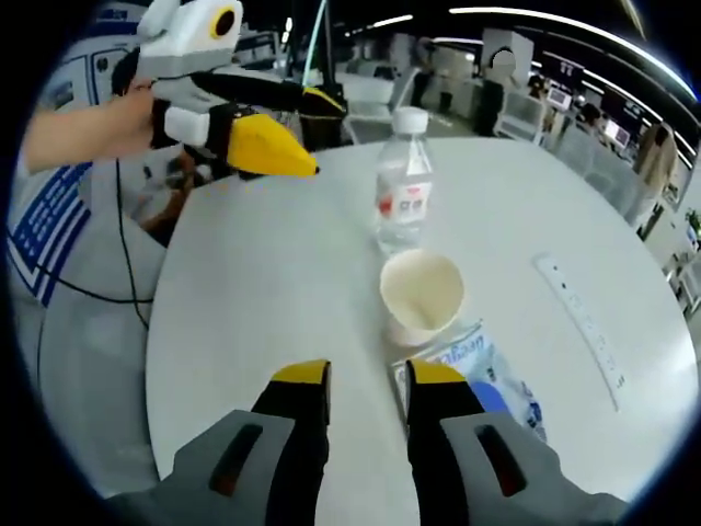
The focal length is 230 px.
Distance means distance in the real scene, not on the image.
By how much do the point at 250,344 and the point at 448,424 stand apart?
0.735 feet

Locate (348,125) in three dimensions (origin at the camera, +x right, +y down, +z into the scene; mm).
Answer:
(-91, -802, 1285)

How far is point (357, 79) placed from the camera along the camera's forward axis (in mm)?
1588

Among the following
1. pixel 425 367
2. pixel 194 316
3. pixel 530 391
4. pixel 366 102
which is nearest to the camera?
pixel 425 367

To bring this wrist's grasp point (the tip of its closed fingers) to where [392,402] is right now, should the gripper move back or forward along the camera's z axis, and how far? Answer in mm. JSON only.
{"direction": "forward", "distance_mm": 50}

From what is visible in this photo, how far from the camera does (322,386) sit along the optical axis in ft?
0.27

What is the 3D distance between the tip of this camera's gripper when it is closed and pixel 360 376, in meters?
0.09

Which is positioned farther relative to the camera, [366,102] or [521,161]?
[366,102]

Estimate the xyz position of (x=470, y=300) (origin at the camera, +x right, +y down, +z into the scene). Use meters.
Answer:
(0.124, 0.053, 0.245)

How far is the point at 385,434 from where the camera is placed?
0.16 meters

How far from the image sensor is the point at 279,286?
0.863ft

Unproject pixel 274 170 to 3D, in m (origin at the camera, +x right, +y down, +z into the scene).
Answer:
(-0.043, -0.041, 0.102)

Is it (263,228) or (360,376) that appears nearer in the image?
(360,376)

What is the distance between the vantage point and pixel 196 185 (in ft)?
2.39

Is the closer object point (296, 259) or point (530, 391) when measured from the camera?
point (530, 391)

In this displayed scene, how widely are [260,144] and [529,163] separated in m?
0.72

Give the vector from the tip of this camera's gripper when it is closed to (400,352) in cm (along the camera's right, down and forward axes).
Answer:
(2.5, 4.0, 8.3)

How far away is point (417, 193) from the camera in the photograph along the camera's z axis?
8.48 inches

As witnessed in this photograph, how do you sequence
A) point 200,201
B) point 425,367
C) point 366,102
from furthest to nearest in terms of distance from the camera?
point 366,102, point 200,201, point 425,367

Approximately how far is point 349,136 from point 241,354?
1396 mm

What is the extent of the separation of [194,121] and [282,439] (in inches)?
5.40

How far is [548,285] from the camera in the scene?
0.25 meters

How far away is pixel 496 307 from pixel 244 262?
32.8cm

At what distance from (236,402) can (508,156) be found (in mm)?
790

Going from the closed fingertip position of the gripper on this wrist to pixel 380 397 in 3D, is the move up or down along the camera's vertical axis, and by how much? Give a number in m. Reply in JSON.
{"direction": "down", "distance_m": 0.074}

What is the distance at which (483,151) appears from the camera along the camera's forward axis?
21.11 inches

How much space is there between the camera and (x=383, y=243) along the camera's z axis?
0.29 metres
